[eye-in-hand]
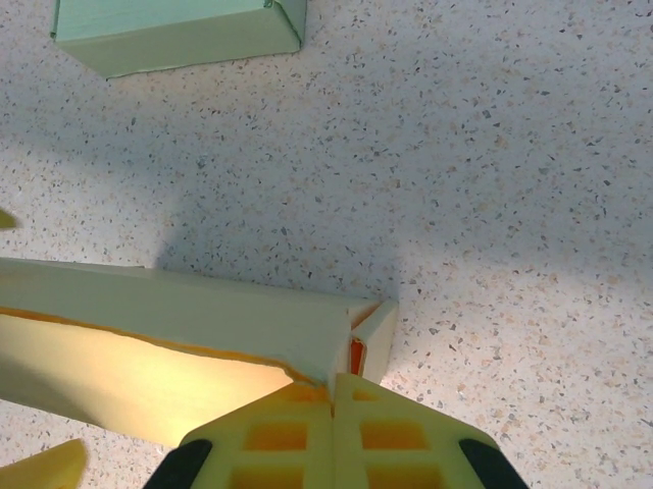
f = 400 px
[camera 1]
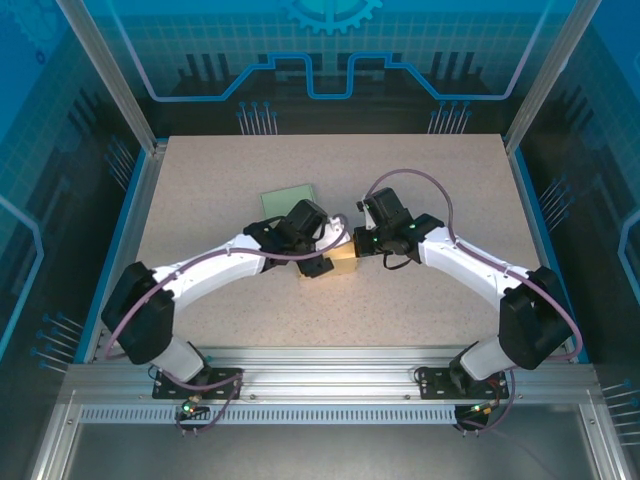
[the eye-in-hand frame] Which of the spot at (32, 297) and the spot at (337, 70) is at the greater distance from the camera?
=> spot at (337, 70)
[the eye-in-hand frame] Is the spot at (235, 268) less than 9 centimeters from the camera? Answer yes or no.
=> No.
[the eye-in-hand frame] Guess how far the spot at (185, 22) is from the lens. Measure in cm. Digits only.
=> 21.2
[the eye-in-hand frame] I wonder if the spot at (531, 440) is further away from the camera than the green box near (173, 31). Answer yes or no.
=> No.
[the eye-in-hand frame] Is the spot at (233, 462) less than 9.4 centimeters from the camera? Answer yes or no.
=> Yes.
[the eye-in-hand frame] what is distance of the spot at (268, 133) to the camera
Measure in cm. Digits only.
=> 23.7
